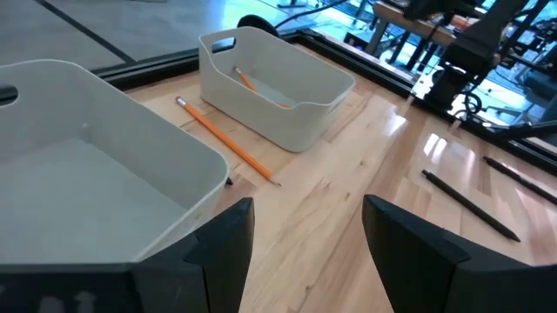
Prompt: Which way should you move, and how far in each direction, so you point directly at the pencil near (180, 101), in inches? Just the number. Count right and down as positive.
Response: -5.8, 0.0

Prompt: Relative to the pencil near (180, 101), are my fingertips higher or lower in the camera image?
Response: lower

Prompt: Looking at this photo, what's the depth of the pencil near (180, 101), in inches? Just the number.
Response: 14.8

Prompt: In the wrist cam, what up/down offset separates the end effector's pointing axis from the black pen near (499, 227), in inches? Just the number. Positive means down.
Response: 6.1

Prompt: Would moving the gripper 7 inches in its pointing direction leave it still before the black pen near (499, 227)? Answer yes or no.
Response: yes

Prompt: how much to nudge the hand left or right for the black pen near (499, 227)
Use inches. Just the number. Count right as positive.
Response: 10.9

